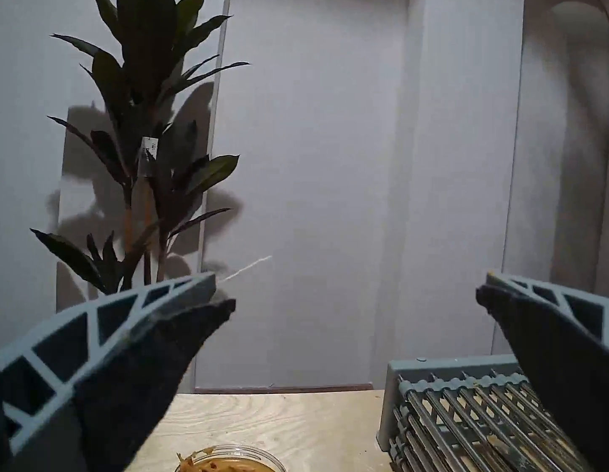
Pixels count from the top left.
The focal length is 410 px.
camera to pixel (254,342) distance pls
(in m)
1.86 m.
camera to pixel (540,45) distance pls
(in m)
1.82 m.
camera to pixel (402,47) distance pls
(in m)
1.71 m.
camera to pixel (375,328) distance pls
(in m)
1.93 m.
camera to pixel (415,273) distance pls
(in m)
1.73 m.
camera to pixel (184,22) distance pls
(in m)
1.17 m.
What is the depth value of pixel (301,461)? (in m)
0.39 m.
